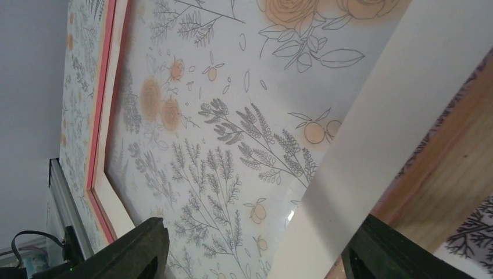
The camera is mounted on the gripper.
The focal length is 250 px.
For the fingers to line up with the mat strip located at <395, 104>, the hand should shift 4.4 cm to the right.
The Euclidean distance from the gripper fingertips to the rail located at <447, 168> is 6.8 cm.
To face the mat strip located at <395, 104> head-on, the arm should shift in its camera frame up.
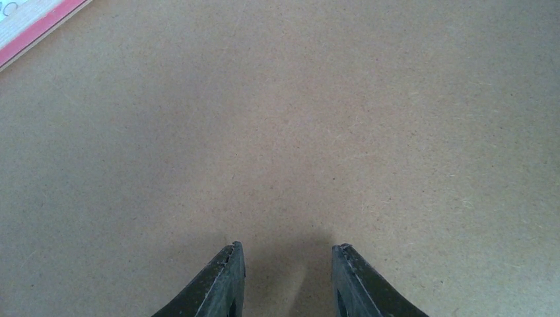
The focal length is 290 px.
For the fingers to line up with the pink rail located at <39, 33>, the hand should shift 13.3 cm to the left.
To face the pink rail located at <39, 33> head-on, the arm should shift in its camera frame up.
